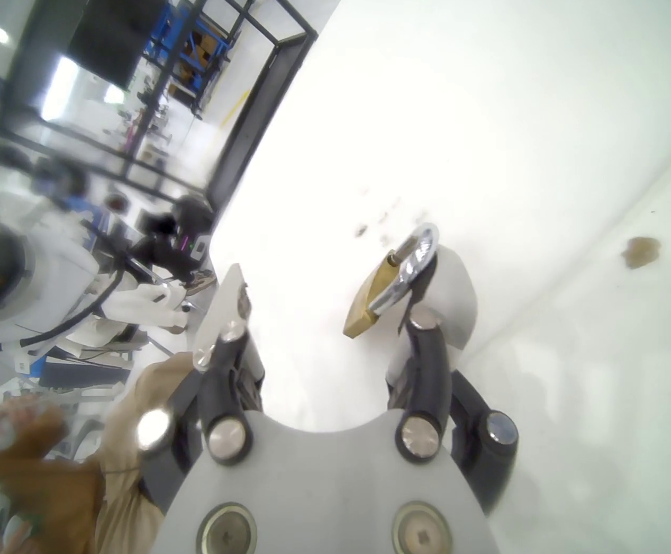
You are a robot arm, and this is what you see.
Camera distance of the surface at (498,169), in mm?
The depth is 135 mm.
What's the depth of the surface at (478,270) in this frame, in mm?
The surface at (478,270) sits about 132 mm away.
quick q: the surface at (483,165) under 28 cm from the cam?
Yes
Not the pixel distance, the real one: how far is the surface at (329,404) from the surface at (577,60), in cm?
It comes to 25 cm.
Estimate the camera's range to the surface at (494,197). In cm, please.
That's 13 cm.
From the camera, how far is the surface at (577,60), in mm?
117 mm.
